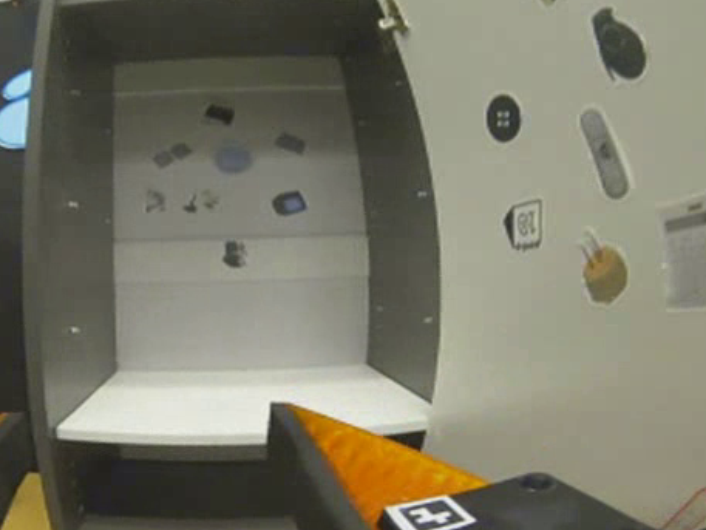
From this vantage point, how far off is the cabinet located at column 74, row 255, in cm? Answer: About 51 centimetres.
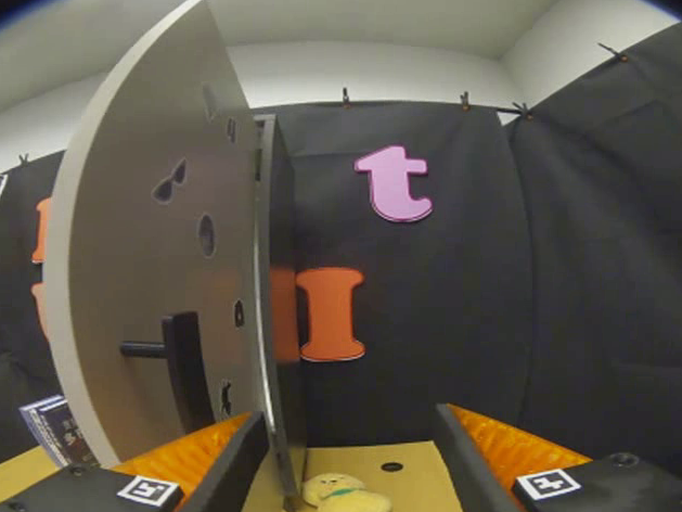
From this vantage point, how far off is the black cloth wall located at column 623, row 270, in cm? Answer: About 67 centimetres.
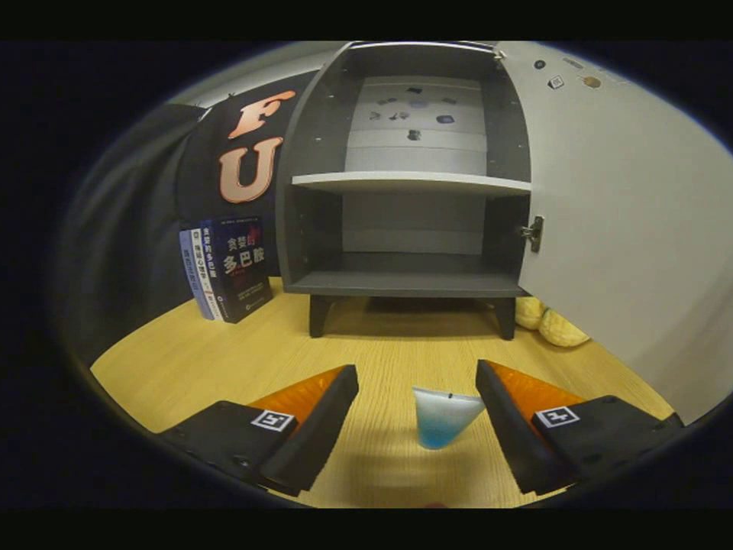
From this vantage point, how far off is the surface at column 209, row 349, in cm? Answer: About 39 centimetres.
